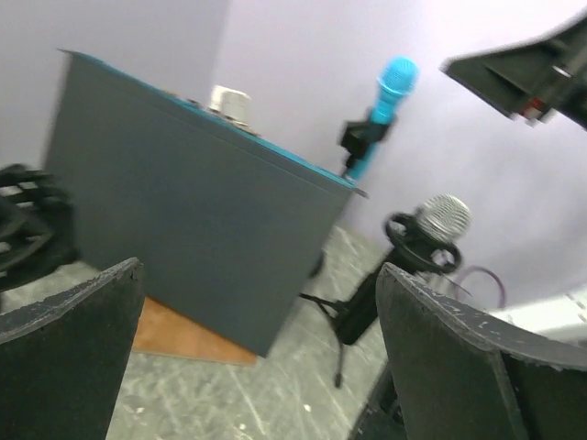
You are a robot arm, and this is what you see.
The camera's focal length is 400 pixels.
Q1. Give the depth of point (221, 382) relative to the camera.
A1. It's 58.3 centimetres away.

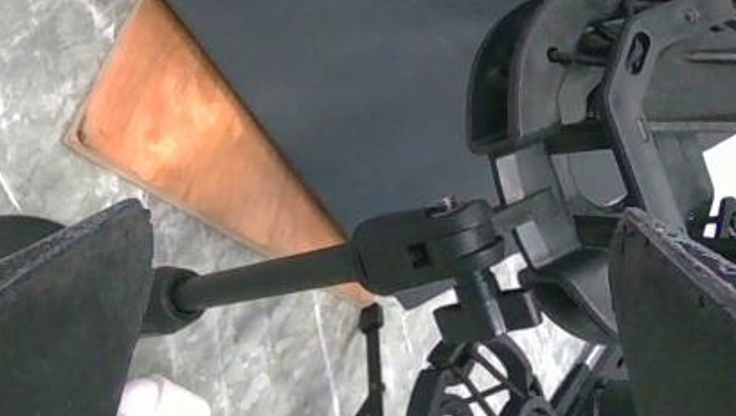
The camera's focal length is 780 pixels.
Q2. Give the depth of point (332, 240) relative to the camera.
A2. It's 51.2 centimetres away.

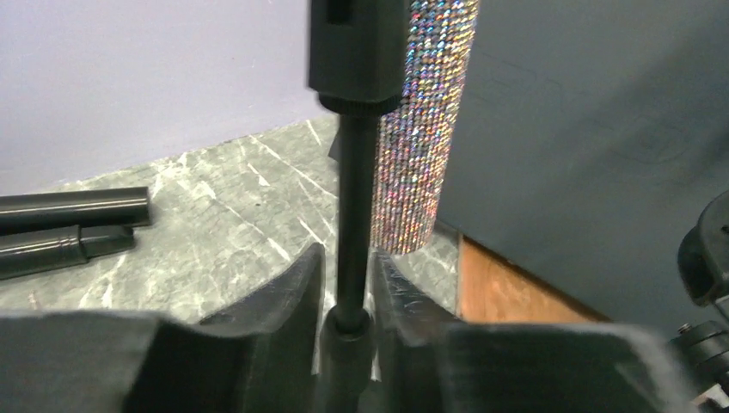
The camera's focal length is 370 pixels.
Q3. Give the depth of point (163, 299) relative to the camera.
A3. It's 30.1 centimetres away.

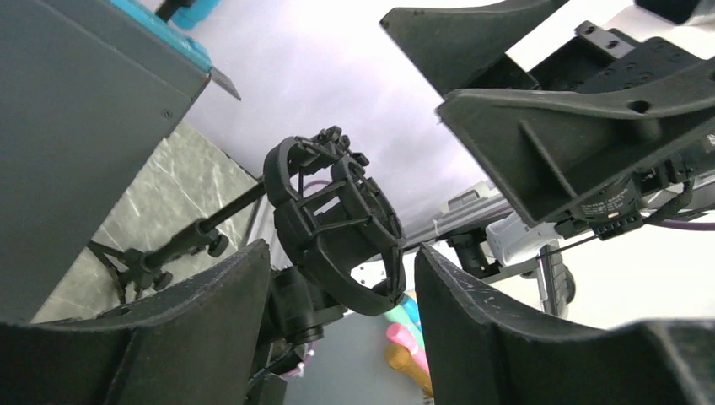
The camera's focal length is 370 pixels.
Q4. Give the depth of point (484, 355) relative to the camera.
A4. It's 6.5 centimetres away.

